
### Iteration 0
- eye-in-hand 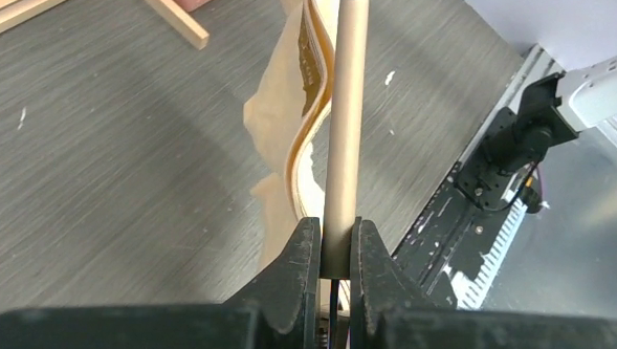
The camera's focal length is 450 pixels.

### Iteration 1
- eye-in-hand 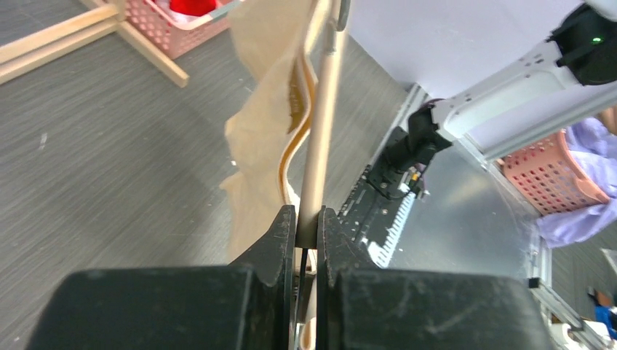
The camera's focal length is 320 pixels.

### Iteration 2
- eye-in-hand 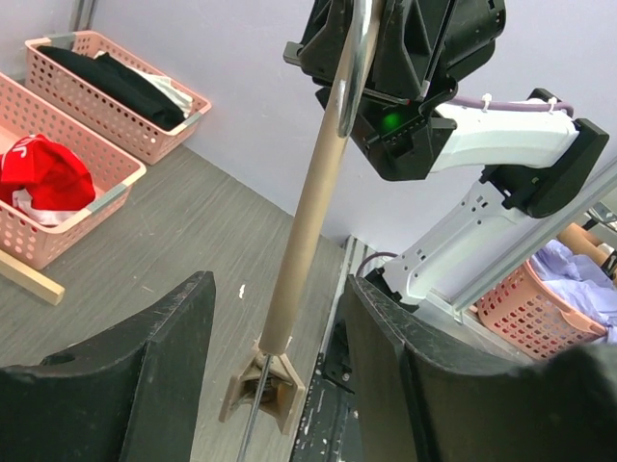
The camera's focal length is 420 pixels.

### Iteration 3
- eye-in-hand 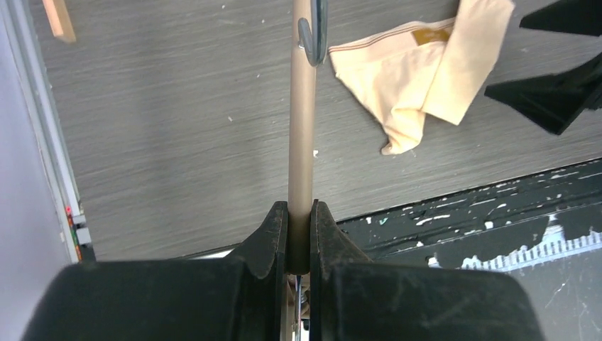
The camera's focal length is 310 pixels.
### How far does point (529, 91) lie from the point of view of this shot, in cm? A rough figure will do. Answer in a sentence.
Looking through the camera, point (529, 91) is about 28 cm away.

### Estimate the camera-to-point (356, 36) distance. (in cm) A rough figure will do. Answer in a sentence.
Relative to the camera, point (356, 36) sits at a depth of 42 cm.

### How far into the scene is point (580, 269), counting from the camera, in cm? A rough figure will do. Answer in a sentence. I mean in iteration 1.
Seen from the camera, point (580, 269) lies at a depth of 246 cm.

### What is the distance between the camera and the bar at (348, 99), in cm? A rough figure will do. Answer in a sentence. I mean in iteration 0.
The z-distance from the camera to the bar at (348, 99) is 14 cm.

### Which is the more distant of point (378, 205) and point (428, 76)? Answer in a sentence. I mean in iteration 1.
For point (378, 205) versus point (428, 76), the deeper object is point (428, 76).

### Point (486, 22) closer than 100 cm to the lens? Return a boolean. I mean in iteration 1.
true

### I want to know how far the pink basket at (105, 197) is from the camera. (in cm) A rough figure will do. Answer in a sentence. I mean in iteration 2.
The pink basket at (105, 197) lies at roughly 52 cm from the camera.

